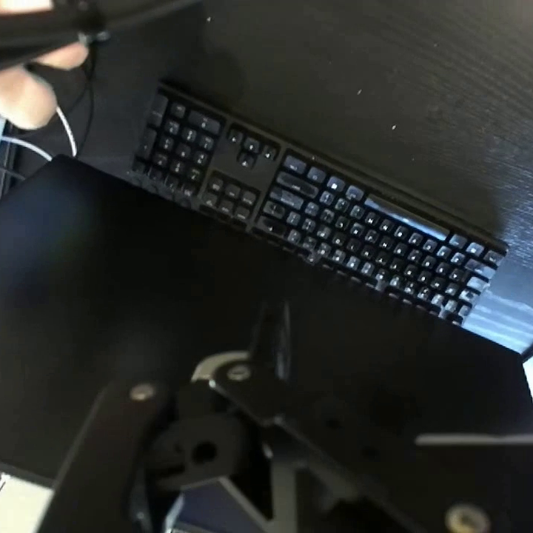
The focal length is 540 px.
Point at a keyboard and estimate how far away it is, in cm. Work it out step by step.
Position in the image: (328, 209)
Endpoints: (142, 132), (490, 282)
Span in the image = sqrt((490 - 142)^2 + (282 - 132)^2) = 379 px
Actual span: about 43.1 cm
Distance = focal length * actual span / span in the image = 540 * 43.1 / 379 = 61.4 cm
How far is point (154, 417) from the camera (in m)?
0.100
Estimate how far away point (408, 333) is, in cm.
56.6
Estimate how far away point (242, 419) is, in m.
0.108
